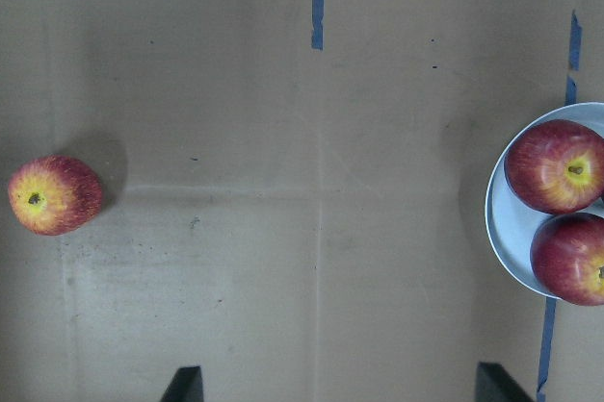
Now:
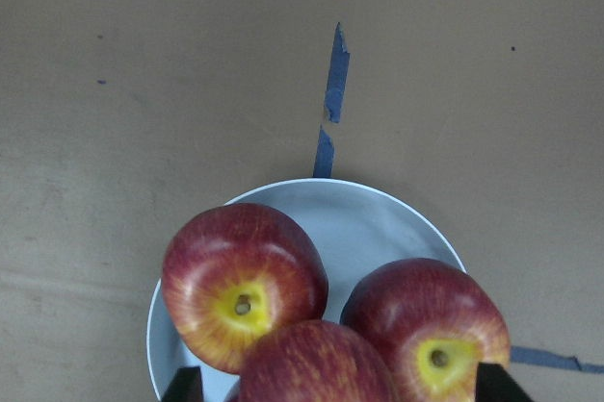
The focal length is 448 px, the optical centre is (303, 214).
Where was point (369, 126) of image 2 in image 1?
[596, 69]
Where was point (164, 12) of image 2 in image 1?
[468, 20]
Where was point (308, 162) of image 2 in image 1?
[562, 96]
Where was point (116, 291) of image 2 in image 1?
[450, 193]
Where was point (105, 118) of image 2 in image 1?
[438, 89]
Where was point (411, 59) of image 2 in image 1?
out of view
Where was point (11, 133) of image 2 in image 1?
[382, 106]
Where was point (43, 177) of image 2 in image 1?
[403, 130]
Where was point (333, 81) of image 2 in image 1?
[573, 45]
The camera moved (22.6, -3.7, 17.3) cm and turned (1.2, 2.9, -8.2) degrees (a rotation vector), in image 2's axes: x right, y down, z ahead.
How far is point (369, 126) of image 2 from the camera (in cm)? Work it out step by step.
Same point in image 1: (596, 69)
Lens distortion: small
With the camera's turn undone = (596, 69) rotated by (-1.2, -2.9, 8.2) degrees = (579, 124)
Disparity in x = 579 - 369 = 210 px
Pixels from centre = 579 - 303 = 276 px
Depth = (focal length · move right - pixels from centre · move ahead) / disparity = (448 · 22.6 - 276 · 17.3) / 210 = (10124.8 - 4774.8) / 210 = 5350 / 210 = 25.5 cm
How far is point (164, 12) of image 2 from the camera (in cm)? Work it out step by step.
Same point in image 1: (468, 20)
Lens distortion: small
With the camera's turn undone = (468, 20) rotated by (-1.2, -2.9, 8.2) degrees = (466, 58)
Disparity in x = 466 - 164 = 302 px
Pixels from centre = 466 - 303 = 163 px
Depth = (focal length · move right - pixels from centre · move ahead) / disparity = (448 · 22.6 - 163 · 17.3) / 302 = (10124.8 - 2819.9) / 302 = 7304.9 / 302 = 24.2 cm
